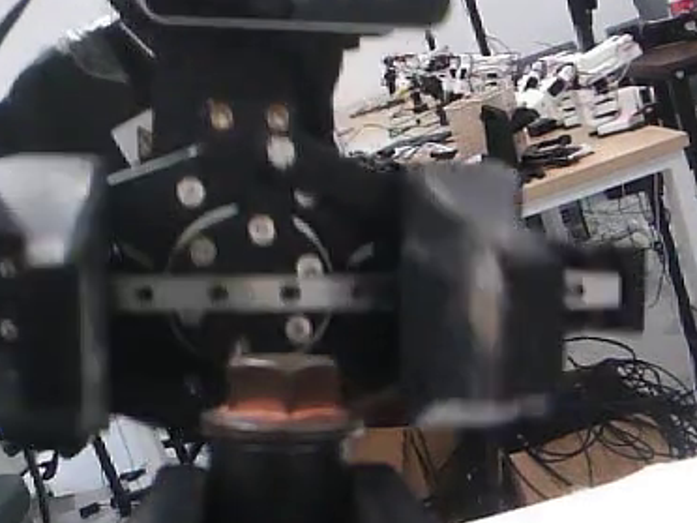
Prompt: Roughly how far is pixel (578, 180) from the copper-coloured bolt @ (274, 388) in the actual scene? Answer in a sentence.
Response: That's roughly 169 centimetres.

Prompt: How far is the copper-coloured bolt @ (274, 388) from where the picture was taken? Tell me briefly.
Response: Roughly 11 centimetres.

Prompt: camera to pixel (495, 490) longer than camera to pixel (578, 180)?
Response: Yes.

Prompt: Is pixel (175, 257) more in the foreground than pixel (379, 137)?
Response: Yes.

